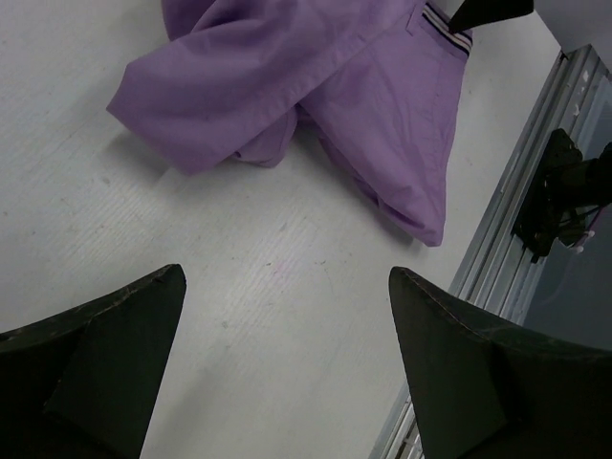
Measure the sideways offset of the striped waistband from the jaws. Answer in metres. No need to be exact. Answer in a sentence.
With respect to the gripper tips, the lateral displacement of the striped waistband is 0.20 m right.
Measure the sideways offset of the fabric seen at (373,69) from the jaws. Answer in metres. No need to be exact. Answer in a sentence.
With respect to the gripper tips, the lateral displacement of the fabric seen at (373,69) is 0.08 m right.
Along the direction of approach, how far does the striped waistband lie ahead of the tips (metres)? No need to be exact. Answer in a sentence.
The remaining forward travel before the fingers are even with the striped waistband is 0.39 m.
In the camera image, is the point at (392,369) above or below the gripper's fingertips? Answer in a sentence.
The point at (392,369) appears below the gripper's fingertips in the camera image.
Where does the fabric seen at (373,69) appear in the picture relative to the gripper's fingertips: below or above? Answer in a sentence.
The fabric seen at (373,69) appears above the gripper's fingertips in the picture.
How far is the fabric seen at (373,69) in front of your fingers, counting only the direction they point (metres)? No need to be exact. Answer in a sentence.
In the gripper's forward direction, the gap from the tips to the fabric seen at (373,69) measures 0.29 m.
